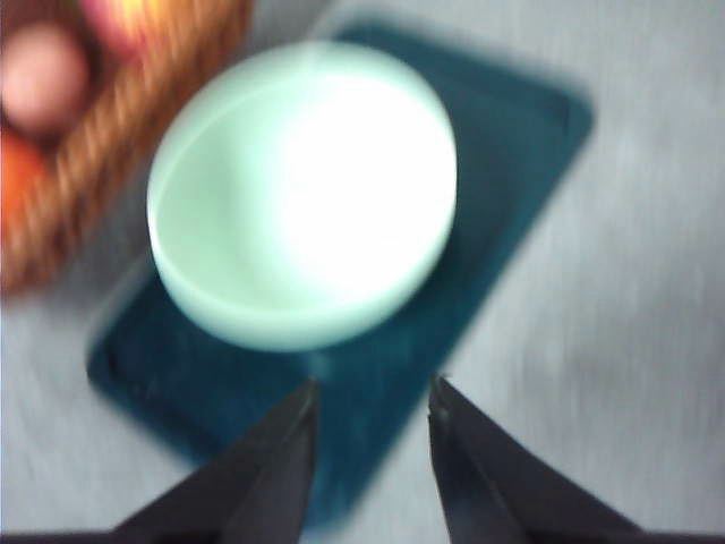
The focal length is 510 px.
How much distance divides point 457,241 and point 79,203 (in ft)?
0.656

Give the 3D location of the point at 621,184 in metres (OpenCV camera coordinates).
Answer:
(0.120, -0.042, 0.249)

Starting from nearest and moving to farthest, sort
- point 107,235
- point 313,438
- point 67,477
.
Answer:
point 313,438 < point 67,477 < point 107,235

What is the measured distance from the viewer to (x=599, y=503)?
0.239 feet

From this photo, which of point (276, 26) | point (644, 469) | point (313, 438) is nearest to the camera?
point (313, 438)

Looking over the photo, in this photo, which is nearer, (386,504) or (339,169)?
(386,504)

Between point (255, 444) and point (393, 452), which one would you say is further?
point (393, 452)

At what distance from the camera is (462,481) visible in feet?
0.297

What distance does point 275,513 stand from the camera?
0.085 metres

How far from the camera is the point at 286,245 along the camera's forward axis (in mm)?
260

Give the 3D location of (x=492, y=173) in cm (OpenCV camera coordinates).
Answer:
(6.0, -4.9, 25.8)

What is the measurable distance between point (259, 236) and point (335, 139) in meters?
0.061

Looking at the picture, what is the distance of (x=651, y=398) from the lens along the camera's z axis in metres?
0.218

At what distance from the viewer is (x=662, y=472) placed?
0.685 ft

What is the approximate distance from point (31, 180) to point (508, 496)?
0.275 m

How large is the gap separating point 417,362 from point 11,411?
21.6 cm

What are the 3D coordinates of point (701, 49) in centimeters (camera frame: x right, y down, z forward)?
(16.9, -11.4, 26.3)

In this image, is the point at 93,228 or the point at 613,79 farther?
the point at 93,228

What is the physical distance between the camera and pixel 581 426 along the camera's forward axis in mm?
219

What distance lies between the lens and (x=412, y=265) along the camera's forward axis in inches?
7.53

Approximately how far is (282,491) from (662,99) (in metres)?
0.265

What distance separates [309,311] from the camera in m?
0.196

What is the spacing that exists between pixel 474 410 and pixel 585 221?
0.563 feet
